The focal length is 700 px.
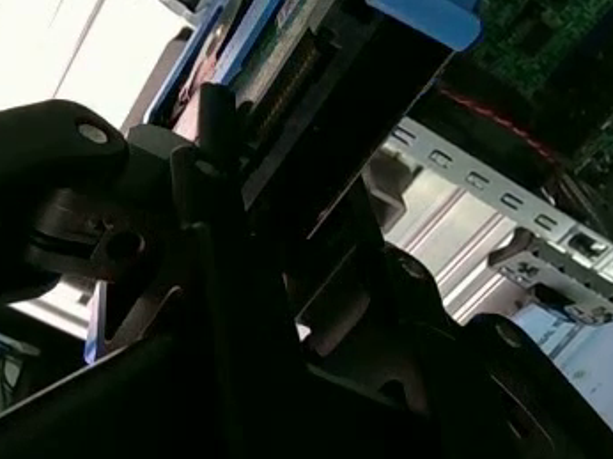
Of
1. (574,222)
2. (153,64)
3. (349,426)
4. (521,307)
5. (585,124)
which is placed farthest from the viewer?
(521,307)

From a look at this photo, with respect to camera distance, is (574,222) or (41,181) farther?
(574,222)

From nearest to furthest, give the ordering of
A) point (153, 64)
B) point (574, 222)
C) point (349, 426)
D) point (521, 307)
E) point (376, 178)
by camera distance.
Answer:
point (349, 426) → point (574, 222) → point (153, 64) → point (376, 178) → point (521, 307)

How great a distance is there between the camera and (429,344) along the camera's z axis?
0.10 meters

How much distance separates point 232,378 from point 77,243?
1.65 inches

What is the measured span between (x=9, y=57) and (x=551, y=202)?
1.188ft

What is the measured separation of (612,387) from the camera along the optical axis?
2.089 feet

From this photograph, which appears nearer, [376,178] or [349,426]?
[349,426]

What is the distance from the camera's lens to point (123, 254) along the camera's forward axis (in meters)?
0.11

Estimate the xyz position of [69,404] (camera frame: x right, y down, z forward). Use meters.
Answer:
(-0.024, 0.018, 0.070)

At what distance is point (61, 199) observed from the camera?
3.90 inches

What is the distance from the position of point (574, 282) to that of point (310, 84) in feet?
1.12

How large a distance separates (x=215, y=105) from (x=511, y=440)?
8.1 centimetres

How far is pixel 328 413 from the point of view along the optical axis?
84 millimetres

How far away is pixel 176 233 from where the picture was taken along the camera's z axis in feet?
0.35

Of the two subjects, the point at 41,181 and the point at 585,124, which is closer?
the point at 41,181

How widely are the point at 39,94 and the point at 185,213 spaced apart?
0.43 meters

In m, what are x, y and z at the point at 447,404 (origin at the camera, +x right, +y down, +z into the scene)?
(0.018, 0.023, 0.094)

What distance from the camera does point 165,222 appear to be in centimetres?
10.8

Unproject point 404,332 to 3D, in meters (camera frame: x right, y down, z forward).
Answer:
(0.014, 0.015, 0.109)

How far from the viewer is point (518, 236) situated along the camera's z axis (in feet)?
1.39

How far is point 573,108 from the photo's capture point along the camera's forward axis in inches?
17.77

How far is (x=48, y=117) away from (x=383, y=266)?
0.06 m
